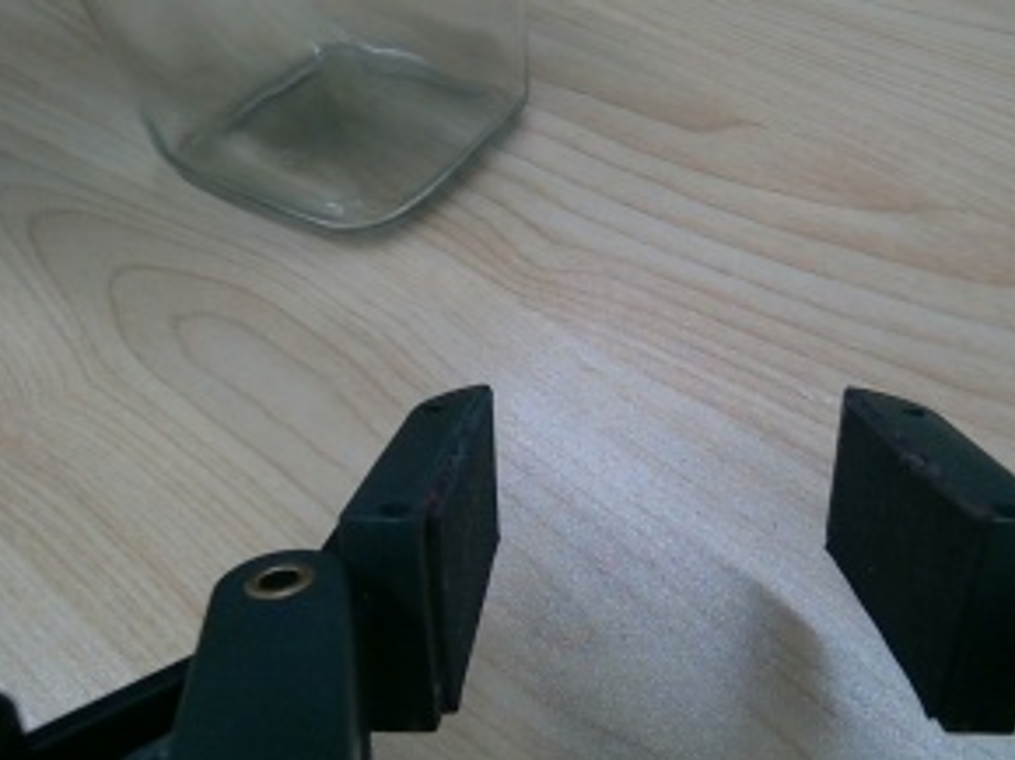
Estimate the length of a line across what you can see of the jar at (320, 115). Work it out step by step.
Actual size ≈ 9.3 cm
Edges: (141, 115), (512, 115)
Size in pixels = 512 − 141 = 371 px
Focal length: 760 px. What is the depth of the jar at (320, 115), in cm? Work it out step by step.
Distance from the camera = focal length × actual size ÷ size in pixels = 760 × 9.3 ÷ 371 = 19.1 cm
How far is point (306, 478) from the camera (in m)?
0.13
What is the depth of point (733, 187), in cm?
17.6
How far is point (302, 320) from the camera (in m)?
0.15
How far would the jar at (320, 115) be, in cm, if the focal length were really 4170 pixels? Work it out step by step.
Distance from the camera = focal length × actual size ÷ size in pixels = 4170 × 9.3 ÷ 371 = 104.5 cm
